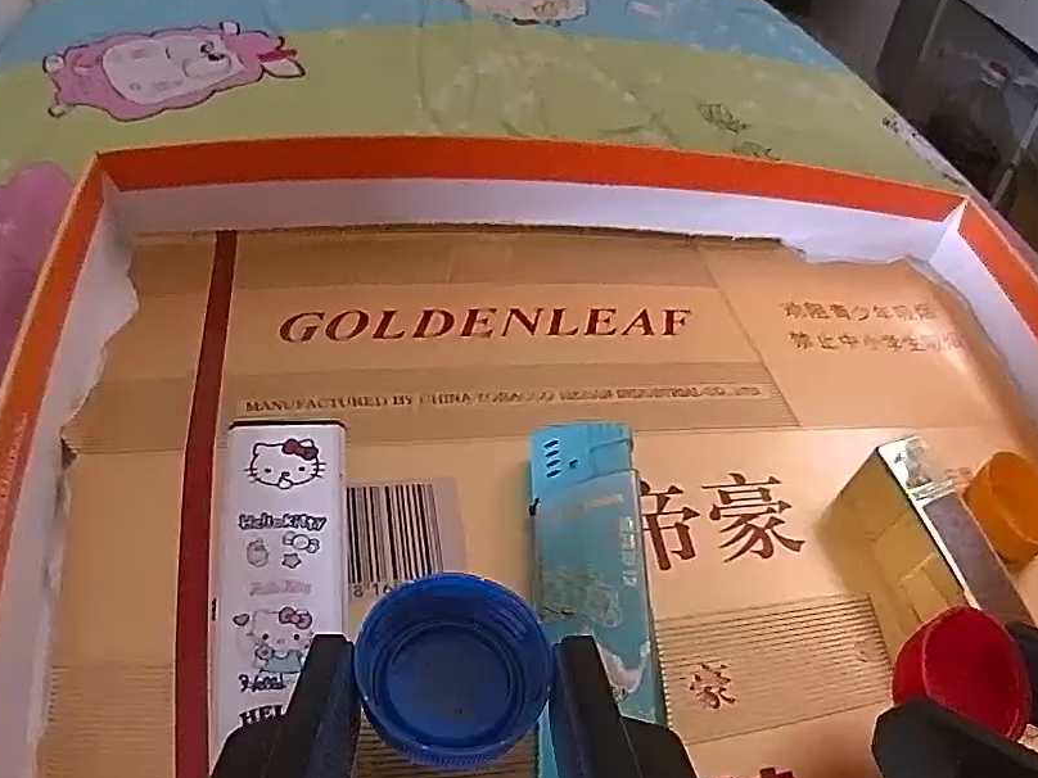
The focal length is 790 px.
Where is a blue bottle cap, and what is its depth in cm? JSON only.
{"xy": [456, 663], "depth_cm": 12.4}
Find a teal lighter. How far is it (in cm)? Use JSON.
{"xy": [591, 564], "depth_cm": 15.1}
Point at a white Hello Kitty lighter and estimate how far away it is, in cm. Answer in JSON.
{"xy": [279, 551], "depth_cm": 14.5}
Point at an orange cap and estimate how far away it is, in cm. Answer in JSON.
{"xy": [1011, 502], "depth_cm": 18.1}
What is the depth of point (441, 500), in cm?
17.0
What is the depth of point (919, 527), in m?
0.16
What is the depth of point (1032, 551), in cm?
17.1
